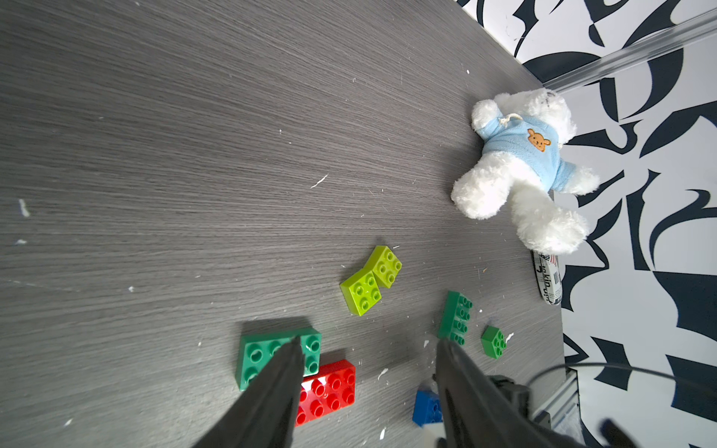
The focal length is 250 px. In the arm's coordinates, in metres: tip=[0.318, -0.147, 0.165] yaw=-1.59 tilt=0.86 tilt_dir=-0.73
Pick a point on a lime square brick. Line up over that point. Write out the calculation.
Lime square brick: pixel (359, 288)
Going straight down, the gripper lands at: (365, 357)
Offset right in the image ≈ 0.090 m (as if seen from straight overhead; perspective puts the point's pixel left of the landing spot)
Offset up in the image ≈ 0.004 m
Image right, in the arm's axes = (cos(yaw), sin(yaw)) = (cos(-1.59), sin(-1.59)) = (-0.019, -1.000)
Image up, in the arm's axes = (-sin(yaw), cos(yaw)) = (1.000, -0.019)
Move = offset right × image right + offset up × image up = 0.090 × (-0.019, -1.000) + 0.004 × (1.000, -0.019) = (0.002, -0.090) m
New position = tip + move = (0.318, -0.147) + (0.002, -0.090) = (0.320, -0.237) m
Length of the move = √(0.002² + (-0.090)²) = 0.090 m
Lined up before moving (within 0.02 m)? 0.090 ≥ 0.02, so no
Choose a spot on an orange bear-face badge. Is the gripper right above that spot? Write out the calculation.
Orange bear-face badge: pixel (536, 139)
Going straight down, the gripper lands at: (365, 357)
Offset right in the image ≈ 0.376 m
Offset up in the image ≈ 0.200 m
Image right, in the arm's axes = (cos(yaw), sin(yaw)) = (cos(-1.59), sin(-1.59)) = (-0.019, -1.000)
Image up, in the arm's axes = (-sin(yaw), cos(yaw)) = (1.000, -0.019)
Move = offset right × image right + offset up × image up = 0.376 × (-0.019, -1.000) + 0.200 × (1.000, -0.019) = (0.193, -0.380) m
New position = tip + move = (0.318, -0.147) + (0.193, -0.380) = (0.511, -0.527) m
Length of the move = √(0.193² + (-0.380)²) = 0.426 m
Lined up (within 0.02 m)? 0.426 ≥ 0.02, so no
